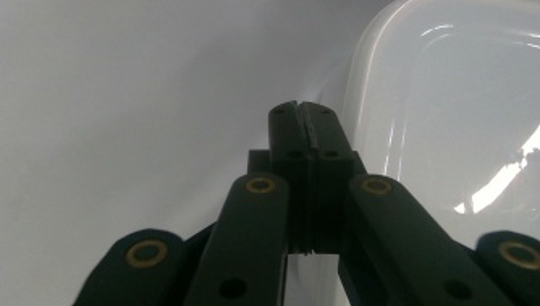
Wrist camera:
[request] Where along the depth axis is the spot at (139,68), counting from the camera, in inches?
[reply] I'd estimate 5.7 inches.
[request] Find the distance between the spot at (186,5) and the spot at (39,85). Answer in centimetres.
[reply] About 6.8 centimetres, straight-line.
